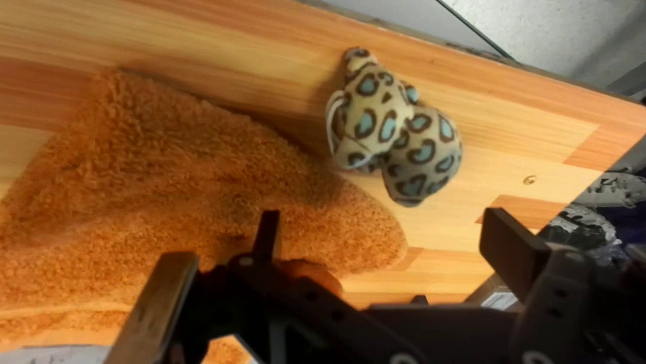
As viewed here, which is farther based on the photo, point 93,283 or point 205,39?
point 93,283

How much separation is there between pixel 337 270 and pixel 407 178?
0.081 m

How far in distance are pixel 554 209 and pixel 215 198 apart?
230mm

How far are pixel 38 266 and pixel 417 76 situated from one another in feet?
0.623

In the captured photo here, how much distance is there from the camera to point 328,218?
183 millimetres

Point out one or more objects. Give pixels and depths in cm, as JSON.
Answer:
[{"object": "orange towel", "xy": [202, 182], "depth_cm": 16.4}, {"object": "leopard-spotted plushy", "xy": [371, 113], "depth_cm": 14.1}, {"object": "wooden counter", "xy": [504, 147], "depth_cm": 21.0}]

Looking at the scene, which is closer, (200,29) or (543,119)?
(200,29)

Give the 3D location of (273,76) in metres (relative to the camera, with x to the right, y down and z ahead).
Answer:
(-0.020, -0.044, 0.154)

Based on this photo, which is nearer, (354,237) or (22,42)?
(22,42)

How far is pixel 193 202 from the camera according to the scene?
6.63 inches

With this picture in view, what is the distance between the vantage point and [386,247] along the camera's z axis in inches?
7.90

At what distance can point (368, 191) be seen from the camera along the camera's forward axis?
0.677 feet

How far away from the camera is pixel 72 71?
0.137 metres

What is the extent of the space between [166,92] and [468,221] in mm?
199

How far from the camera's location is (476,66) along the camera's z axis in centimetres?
17.1

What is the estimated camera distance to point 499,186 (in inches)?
9.09

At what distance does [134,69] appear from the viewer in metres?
0.141

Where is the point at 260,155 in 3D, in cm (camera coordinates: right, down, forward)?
(-2.7, -1.1, 16.1)
